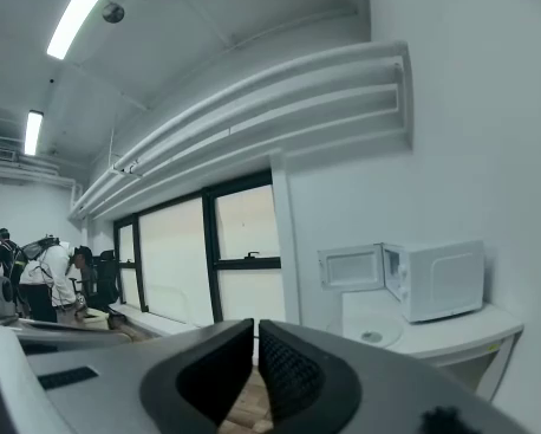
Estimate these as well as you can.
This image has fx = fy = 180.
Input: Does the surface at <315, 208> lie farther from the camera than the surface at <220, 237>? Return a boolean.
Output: False
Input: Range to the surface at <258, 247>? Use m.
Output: 1.73
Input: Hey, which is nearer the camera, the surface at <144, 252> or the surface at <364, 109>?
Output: surface at <364, 109>
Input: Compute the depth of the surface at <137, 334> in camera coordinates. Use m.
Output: 1.80
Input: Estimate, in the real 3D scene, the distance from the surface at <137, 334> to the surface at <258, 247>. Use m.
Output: 2.18
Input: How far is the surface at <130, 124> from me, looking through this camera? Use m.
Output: 2.37
